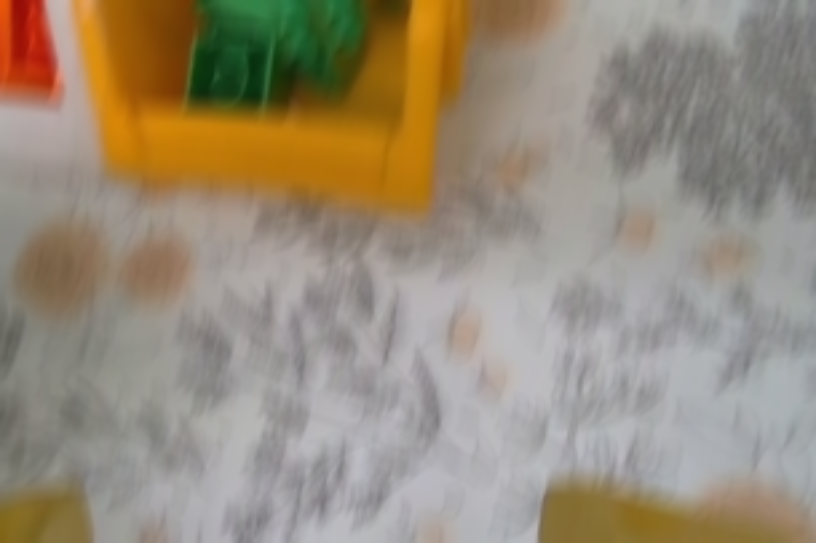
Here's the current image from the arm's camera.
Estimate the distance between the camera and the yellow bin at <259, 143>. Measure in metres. approximately 0.266 metres
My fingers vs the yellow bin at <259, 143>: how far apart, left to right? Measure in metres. left 0.015 metres
